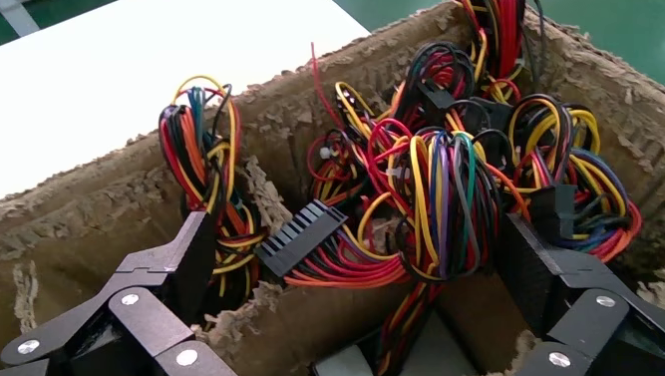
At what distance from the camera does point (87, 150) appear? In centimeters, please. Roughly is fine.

~60 cm.

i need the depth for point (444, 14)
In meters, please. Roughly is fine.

~0.26 m.

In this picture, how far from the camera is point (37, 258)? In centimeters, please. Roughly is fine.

~21 cm.

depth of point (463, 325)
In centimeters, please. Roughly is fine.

~25 cm.

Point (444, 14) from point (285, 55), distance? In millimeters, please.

~431 mm.

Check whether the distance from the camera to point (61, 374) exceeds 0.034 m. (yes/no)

Yes.

